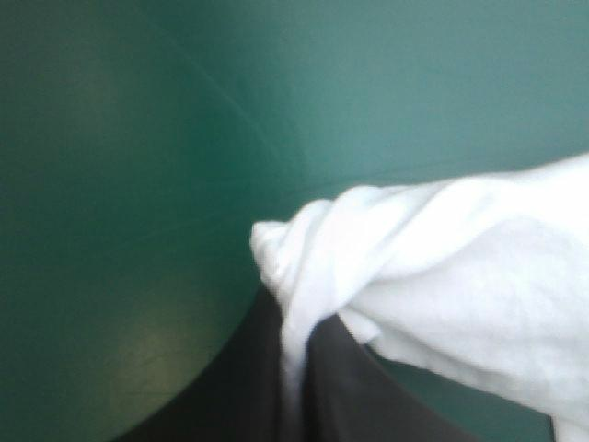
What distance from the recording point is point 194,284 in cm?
17.8

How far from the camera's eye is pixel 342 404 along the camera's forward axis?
67 mm

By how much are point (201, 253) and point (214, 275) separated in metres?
0.010

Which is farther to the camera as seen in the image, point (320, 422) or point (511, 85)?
point (511, 85)

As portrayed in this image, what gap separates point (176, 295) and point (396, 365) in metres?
0.086

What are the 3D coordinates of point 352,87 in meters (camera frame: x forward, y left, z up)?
(0.178, -0.024, 0.044)

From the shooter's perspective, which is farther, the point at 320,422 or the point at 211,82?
the point at 211,82

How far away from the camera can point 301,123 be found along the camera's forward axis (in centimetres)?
18.0

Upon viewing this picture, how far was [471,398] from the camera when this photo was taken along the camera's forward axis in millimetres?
157

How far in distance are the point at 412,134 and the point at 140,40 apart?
0.388 feet

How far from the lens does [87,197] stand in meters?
0.188

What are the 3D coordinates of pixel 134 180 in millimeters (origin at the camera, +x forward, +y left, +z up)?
(186, 64, 7)

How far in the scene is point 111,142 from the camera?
18.9cm

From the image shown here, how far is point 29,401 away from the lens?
18.2 cm

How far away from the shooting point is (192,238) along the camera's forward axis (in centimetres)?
18.1

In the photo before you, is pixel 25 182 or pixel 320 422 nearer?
pixel 320 422

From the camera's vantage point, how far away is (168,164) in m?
0.185

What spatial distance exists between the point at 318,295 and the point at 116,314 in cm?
10.8

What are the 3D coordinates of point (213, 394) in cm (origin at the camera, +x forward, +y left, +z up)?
(7.0, 1.2, -3.0)

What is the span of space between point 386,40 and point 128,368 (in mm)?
163

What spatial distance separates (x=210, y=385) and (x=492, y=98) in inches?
5.84
